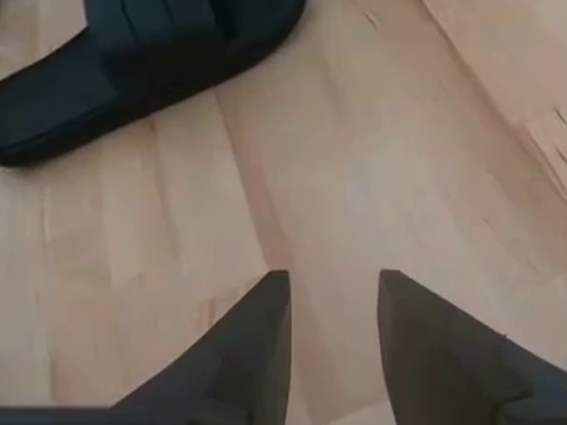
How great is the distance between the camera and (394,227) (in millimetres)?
261

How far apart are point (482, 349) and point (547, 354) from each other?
6.44 inches

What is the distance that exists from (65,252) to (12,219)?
0.07 metres

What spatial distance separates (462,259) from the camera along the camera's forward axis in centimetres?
24.1

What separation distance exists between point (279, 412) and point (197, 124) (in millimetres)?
282

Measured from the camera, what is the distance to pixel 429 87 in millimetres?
288

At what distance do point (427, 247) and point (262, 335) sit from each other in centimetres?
18.7

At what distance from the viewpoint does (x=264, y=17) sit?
33.8cm

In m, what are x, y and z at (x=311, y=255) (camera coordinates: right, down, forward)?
(0.014, 0.021, 0.272)

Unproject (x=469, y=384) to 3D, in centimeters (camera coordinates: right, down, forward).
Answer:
(2.3, 2.1, 6.6)

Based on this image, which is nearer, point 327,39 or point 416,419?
point 416,419

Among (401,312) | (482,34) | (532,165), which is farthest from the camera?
(482,34)

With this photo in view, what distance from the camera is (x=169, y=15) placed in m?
0.33

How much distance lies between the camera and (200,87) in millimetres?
353

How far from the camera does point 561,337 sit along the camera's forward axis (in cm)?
21.2

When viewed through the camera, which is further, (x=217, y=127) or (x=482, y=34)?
(x=217, y=127)

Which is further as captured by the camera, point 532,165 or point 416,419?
point 532,165

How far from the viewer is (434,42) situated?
0.30 metres

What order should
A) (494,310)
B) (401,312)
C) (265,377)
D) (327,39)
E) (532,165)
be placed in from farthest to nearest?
(327,39)
(532,165)
(494,310)
(401,312)
(265,377)

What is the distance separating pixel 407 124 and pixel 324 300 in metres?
0.10

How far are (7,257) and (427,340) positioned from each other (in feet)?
1.14

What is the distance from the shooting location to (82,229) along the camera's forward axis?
0.34 metres

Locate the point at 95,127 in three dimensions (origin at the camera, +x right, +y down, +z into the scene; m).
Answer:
(-0.127, -0.058, 0.368)
